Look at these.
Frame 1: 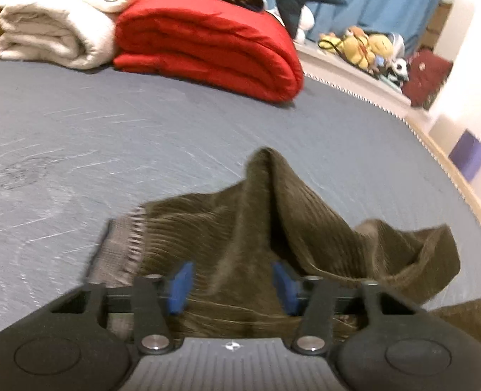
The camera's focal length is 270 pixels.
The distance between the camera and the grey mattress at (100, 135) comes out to 45.5 centimeters.
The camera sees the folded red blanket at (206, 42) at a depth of 64.2 centimeters.
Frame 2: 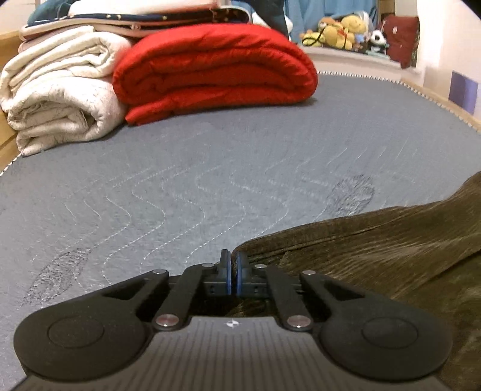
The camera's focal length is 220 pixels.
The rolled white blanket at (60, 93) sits 45.8 centimeters from the camera.
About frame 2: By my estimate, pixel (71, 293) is 20.7 centimeters from the camera.
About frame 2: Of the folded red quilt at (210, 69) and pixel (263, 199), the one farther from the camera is the folded red quilt at (210, 69).
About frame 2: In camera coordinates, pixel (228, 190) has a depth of 33.3 centimeters.
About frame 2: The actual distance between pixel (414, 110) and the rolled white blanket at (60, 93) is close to 122.2 centimeters.
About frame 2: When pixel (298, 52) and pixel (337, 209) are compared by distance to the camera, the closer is pixel (337, 209).
